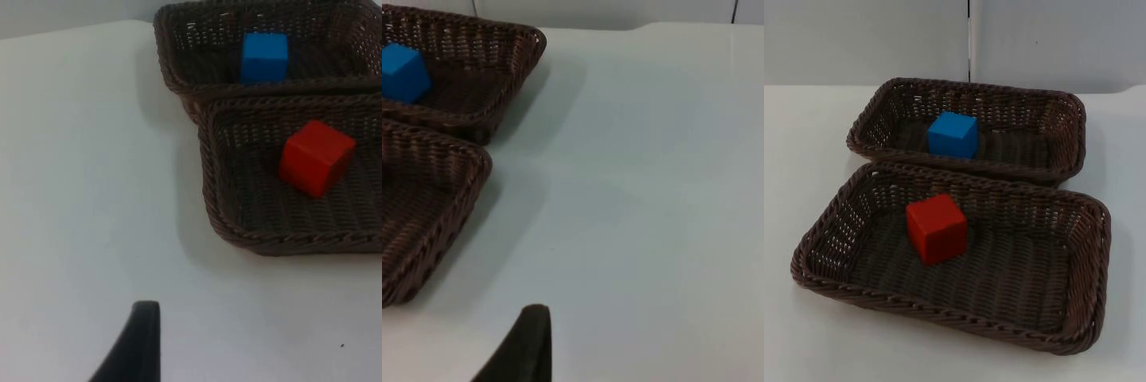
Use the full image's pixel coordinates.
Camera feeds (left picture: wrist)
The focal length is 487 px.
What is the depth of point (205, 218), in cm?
49.8
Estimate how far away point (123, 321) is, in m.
0.43
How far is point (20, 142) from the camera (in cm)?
57.6
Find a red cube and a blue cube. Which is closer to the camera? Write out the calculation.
Red cube: pixel (316, 157), depth ≈ 46.1 cm
Blue cube: pixel (263, 57), depth ≈ 56.0 cm
Depths: 46.1 < 56.0
Closer: red cube
